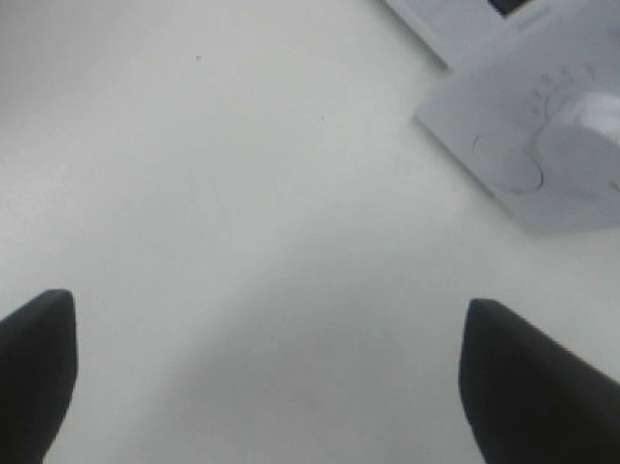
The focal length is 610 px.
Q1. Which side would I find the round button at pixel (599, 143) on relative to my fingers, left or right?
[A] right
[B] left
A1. A

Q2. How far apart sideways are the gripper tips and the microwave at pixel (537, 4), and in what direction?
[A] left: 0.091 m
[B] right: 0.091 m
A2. B

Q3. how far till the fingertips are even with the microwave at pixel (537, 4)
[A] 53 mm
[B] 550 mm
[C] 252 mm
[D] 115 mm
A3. D

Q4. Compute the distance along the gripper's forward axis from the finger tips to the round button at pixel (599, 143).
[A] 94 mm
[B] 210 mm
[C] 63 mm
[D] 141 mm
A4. A

